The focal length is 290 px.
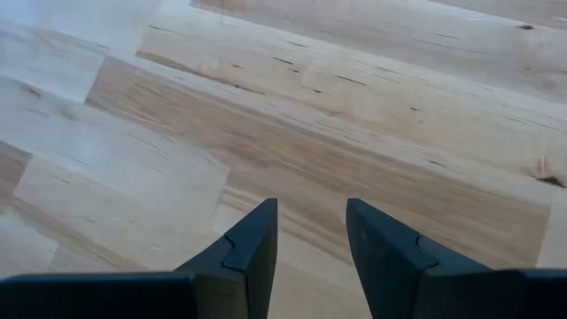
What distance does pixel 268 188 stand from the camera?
0.172 metres

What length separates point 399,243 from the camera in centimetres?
6.9

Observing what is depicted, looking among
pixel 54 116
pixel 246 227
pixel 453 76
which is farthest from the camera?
pixel 54 116

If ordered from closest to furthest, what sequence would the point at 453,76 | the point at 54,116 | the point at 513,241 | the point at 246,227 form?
the point at 246,227 → the point at 513,241 → the point at 453,76 → the point at 54,116

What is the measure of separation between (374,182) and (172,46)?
0.163 meters

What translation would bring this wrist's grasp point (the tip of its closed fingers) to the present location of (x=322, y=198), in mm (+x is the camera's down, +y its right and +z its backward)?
(4, 10, -57)

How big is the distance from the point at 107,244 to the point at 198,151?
0.264 feet

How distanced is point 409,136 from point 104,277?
0.164 meters

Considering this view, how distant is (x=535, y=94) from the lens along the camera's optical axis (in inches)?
6.38

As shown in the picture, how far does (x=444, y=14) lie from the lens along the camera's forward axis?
0.583 ft

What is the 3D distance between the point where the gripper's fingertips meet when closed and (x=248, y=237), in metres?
0.042

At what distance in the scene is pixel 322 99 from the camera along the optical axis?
0.177 meters

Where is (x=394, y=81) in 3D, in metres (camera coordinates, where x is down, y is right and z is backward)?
(-0.048, 0.065, -0.174)

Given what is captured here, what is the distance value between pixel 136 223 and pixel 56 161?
0.076 m

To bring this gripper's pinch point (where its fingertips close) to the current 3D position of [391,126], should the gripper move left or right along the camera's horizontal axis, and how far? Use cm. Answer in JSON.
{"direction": "right", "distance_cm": 5.1}

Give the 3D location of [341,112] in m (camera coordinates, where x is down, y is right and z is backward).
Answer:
(-0.029, 0.033, -0.175)

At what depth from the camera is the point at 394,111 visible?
171 mm

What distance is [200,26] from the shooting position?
19.8 cm

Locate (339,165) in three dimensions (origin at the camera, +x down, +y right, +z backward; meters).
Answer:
(0.003, 0.031, -0.169)

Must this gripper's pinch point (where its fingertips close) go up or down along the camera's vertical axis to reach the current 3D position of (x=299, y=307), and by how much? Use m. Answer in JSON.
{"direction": "down", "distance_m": 0.062}

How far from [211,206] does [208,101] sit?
68 mm

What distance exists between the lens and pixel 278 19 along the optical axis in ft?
0.628

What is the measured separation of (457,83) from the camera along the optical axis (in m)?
0.169

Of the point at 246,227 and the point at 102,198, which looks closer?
the point at 246,227

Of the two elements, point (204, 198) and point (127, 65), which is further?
point (127, 65)

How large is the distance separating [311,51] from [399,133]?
7.5 centimetres

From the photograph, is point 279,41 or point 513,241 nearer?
point 513,241
